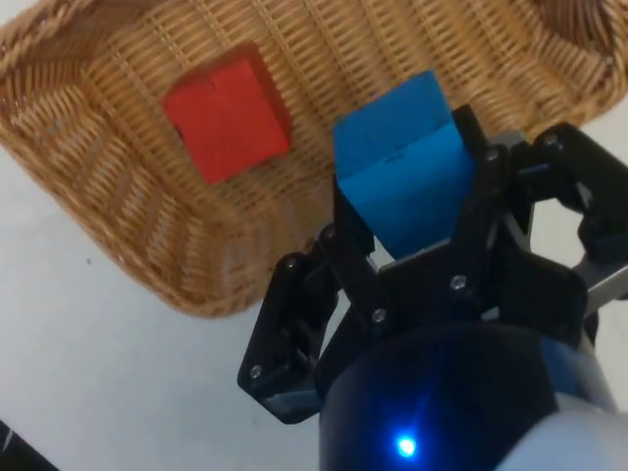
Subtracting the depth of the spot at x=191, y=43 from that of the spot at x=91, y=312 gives 0.106 meters.
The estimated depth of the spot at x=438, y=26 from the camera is 0.327 meters.
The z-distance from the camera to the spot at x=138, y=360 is 0.459 meters.
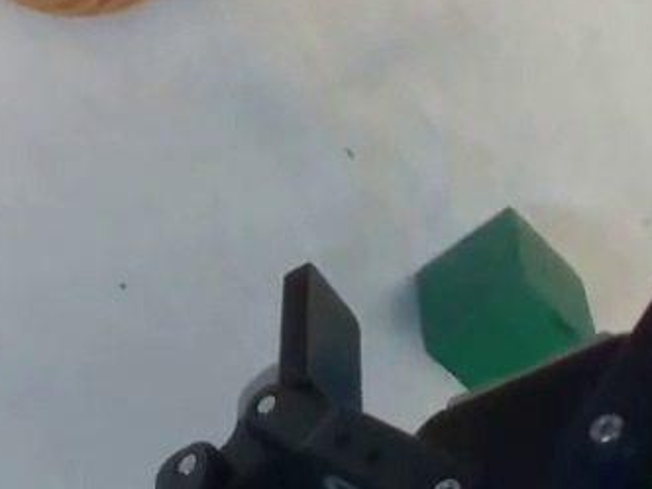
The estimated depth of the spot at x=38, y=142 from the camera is 0.453 meters.
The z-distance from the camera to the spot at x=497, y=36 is 0.430 meters.
